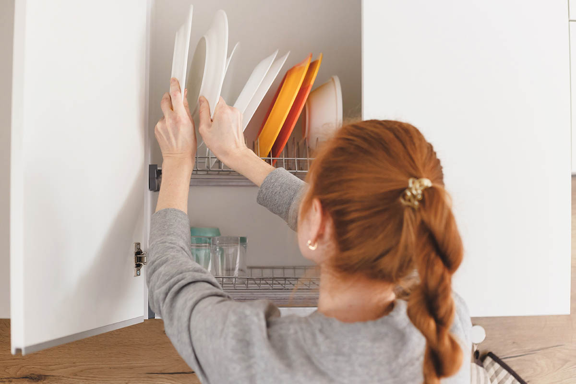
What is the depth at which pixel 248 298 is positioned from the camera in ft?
2.95

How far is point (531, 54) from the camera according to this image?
921 mm

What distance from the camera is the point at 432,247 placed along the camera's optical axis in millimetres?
548

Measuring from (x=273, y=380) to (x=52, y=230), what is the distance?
0.36 meters

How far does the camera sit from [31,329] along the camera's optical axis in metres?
0.57

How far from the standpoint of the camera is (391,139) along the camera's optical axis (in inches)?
22.6

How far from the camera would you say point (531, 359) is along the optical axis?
1.36 m

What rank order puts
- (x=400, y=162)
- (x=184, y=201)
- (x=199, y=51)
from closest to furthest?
(x=400, y=162)
(x=184, y=201)
(x=199, y=51)

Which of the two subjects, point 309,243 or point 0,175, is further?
point 0,175

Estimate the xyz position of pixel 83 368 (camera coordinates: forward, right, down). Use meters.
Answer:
(1.23, -0.57, 0.49)

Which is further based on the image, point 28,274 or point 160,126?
point 160,126

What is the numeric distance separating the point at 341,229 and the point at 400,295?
0.26 m

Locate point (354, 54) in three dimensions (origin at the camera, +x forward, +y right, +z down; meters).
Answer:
(1.13, 0.17, -0.35)

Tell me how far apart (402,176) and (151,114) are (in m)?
0.70

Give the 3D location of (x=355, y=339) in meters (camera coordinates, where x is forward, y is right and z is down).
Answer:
(0.56, 0.09, 0.19)

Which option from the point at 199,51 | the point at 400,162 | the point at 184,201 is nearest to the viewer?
the point at 400,162

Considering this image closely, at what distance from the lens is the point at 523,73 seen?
92 cm

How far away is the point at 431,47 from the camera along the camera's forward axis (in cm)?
91

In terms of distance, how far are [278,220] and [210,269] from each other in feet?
0.82

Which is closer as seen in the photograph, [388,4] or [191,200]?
[388,4]

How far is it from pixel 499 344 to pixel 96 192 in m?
1.24

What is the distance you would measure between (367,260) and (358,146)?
0.48 feet

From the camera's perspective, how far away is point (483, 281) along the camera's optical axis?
0.93 meters
